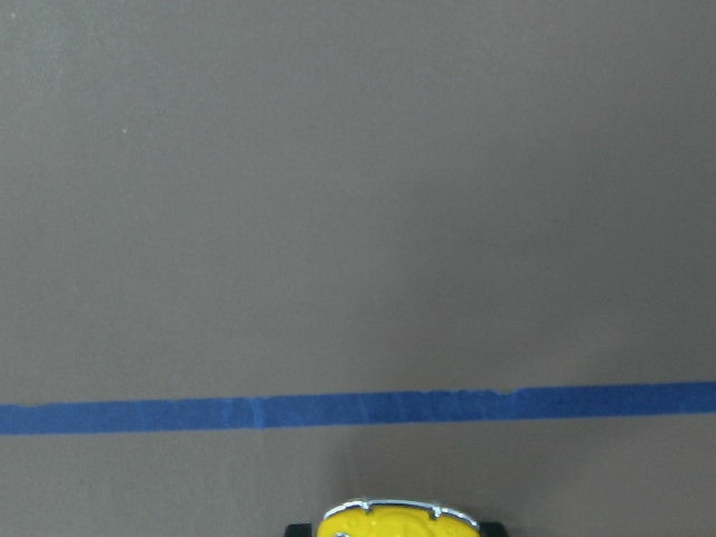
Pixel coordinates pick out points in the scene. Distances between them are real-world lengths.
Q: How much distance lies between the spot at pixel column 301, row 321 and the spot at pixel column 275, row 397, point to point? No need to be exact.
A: 3 centimetres.
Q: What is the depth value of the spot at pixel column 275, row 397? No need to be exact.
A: 18 centimetres.
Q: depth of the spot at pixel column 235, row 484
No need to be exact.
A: 18 centimetres.
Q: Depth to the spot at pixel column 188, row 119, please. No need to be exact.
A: 18 centimetres.
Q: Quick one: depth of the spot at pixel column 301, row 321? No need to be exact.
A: 18 centimetres.
